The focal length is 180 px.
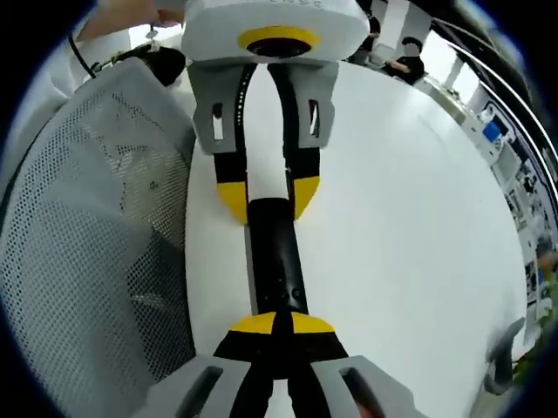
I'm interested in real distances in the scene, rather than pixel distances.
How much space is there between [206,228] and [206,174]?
65 mm

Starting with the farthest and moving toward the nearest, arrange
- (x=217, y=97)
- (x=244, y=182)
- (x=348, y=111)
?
(x=348, y=111) > (x=244, y=182) > (x=217, y=97)

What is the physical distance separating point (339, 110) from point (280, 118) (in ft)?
0.41

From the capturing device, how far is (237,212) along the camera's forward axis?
14.5 cm

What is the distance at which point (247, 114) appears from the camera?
0.24 meters

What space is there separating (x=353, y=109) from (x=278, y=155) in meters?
0.22

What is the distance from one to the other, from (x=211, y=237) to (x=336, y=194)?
131mm

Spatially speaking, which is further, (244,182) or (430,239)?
(430,239)

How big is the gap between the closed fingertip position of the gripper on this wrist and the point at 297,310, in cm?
1.0

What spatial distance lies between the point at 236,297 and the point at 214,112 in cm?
13.3

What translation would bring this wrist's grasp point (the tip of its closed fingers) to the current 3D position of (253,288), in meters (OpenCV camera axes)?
(-0.033, -0.003, 0.011)

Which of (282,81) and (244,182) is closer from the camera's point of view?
(282,81)

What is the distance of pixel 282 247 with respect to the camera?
0.14m

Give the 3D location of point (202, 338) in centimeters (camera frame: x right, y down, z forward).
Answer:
(-6.2, 9.2, 11.6)

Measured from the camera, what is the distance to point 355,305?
139 millimetres

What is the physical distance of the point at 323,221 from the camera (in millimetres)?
171

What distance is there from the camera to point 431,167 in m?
0.24

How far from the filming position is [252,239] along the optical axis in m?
0.15

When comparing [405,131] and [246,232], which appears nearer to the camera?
[246,232]

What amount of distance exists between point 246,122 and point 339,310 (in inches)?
10.06

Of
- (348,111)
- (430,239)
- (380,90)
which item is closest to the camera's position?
(430,239)

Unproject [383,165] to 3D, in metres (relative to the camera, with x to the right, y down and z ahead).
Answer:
(0.143, -0.081, 0.218)

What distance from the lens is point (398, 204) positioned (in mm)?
192

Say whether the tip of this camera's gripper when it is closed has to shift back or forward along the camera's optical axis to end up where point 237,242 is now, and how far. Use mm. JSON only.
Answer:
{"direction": "forward", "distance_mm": 27}

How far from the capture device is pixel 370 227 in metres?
0.17

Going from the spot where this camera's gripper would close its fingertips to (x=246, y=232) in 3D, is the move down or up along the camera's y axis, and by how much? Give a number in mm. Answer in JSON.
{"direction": "up", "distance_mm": 48}

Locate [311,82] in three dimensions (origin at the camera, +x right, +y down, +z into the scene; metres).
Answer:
(0.019, -0.085, 0.085)
